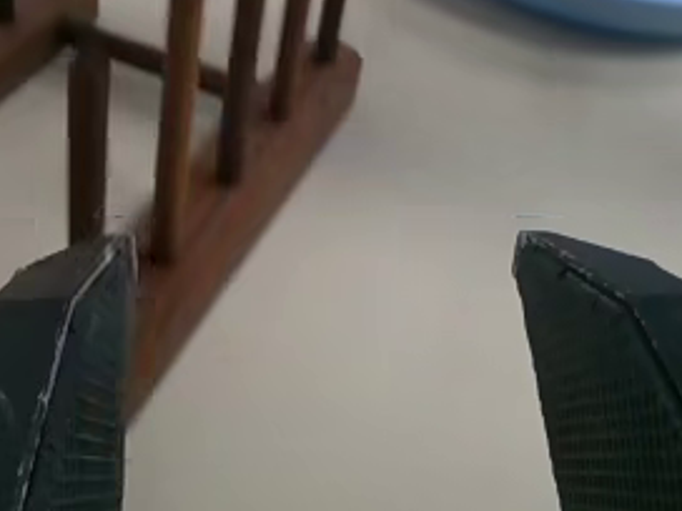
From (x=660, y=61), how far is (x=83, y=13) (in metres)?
0.23

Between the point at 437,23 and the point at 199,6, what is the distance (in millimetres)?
214

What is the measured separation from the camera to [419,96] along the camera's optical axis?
360 millimetres

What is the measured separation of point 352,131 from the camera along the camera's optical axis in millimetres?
336

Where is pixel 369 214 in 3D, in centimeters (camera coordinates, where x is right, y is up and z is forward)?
(0.8, 1.3, 30.5)

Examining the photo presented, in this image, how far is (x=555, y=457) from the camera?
10.2cm

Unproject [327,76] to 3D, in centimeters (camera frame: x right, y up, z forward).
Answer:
(-0.5, 5.9, 32.7)

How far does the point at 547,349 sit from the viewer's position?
102mm

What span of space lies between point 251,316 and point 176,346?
0.03 meters

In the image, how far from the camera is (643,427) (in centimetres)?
7.8

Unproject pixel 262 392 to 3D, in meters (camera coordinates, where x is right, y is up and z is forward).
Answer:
(-0.020, -0.033, 0.246)

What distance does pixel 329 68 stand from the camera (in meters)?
0.33

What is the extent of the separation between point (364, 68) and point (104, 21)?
99mm

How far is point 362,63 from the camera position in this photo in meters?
0.37

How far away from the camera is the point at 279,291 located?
27.3cm

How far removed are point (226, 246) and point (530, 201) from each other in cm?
11.0

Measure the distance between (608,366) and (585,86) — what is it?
31.8cm

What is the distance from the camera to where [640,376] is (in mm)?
78
